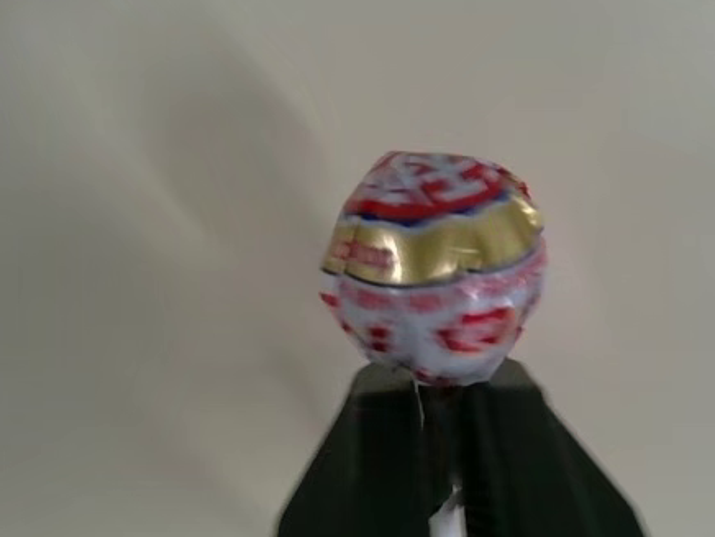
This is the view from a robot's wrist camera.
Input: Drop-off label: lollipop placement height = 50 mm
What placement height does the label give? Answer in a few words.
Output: 50 mm
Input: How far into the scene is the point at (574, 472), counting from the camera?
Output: The camera is 66 mm from the point at (574, 472).
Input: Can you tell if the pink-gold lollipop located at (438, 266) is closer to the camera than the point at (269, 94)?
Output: yes
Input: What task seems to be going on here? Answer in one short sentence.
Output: A gripper seems to be picking up or holding a wrapped lollipop.
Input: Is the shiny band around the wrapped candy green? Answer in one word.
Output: No
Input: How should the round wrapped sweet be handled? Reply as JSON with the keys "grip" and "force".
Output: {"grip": "hold it by the stick, just below the round part", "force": "gentle but firm"}
